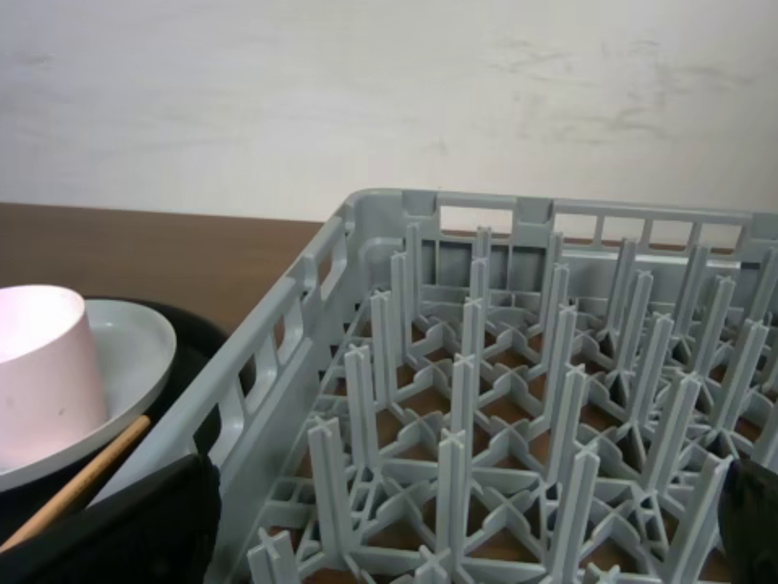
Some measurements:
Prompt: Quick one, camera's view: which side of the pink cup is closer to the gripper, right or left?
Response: Right

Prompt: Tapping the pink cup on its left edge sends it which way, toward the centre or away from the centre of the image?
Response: Toward the centre

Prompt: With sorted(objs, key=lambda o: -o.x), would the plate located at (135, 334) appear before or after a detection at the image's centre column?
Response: After

